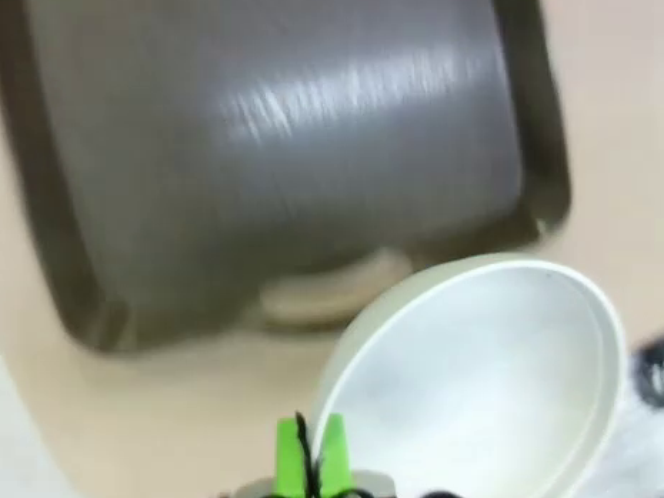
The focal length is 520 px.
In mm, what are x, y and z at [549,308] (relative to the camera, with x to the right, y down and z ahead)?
(69, 19, 153)

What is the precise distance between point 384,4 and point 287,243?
0.476 ft

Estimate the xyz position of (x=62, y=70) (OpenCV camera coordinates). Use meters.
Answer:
(-0.132, -0.090, 0.223)

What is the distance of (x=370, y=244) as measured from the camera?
299 mm

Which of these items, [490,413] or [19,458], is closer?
[490,413]

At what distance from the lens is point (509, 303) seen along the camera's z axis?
0.15m

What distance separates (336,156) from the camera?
0.28m

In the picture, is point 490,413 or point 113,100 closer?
point 490,413

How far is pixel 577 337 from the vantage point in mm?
158

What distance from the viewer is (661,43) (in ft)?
1.18

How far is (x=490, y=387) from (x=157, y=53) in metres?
0.21

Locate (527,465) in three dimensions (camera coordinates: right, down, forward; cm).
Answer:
(7.2, 7.7, 16.7)

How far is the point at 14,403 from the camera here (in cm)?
25.8

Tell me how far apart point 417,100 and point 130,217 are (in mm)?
173

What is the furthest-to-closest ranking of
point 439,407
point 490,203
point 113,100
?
point 490,203 → point 113,100 → point 439,407

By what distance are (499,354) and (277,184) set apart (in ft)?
0.52

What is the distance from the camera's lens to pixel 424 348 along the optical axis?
15.2 centimetres

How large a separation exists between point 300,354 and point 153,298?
93 mm

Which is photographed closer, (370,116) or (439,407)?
(439,407)

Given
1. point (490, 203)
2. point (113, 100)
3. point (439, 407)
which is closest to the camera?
point (439, 407)

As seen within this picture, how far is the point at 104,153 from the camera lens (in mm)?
241

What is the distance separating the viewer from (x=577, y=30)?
1.064 ft

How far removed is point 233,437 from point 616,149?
13.73 inches
